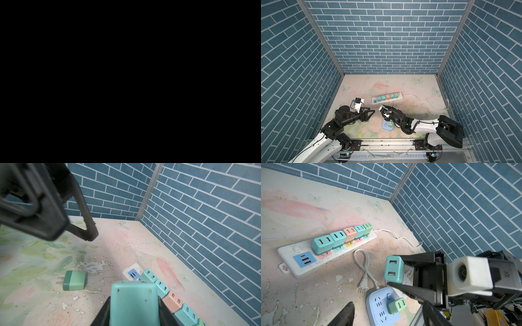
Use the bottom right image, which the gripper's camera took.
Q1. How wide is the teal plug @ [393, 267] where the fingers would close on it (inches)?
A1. 1.2 inches

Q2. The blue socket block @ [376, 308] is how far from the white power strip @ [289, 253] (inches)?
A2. 10.2 inches

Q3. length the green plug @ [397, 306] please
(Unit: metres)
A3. 0.058 metres

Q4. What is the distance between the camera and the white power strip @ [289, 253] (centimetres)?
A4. 21.9 centimetres

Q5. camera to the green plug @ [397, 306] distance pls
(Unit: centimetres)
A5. 25.4 centimetres

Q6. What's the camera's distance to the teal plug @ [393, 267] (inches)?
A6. 5.9 inches

